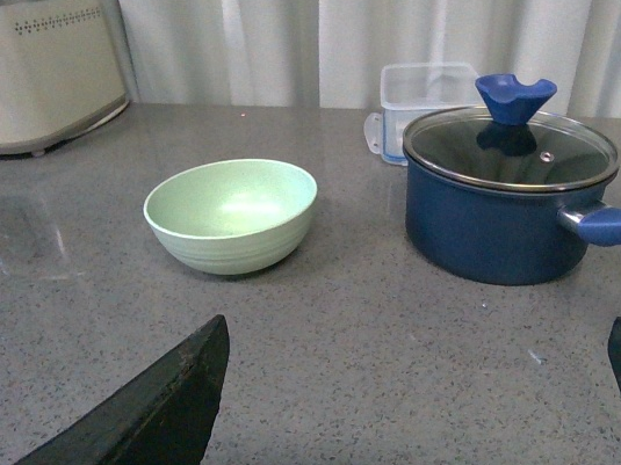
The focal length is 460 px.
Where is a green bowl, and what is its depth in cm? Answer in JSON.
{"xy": [236, 216], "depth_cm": 42.5}
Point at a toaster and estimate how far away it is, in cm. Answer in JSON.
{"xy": [63, 88], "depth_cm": 59.8}
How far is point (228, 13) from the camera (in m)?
0.673
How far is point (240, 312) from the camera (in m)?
0.330
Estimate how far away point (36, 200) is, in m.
0.482
